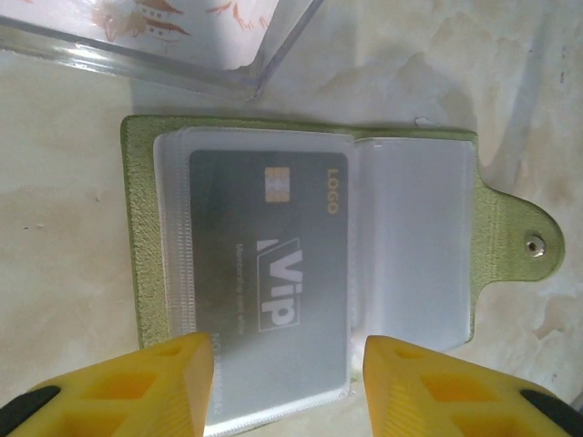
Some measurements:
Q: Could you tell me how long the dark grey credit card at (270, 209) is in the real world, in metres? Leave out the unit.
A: 0.084
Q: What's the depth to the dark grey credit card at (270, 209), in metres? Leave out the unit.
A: 0.112
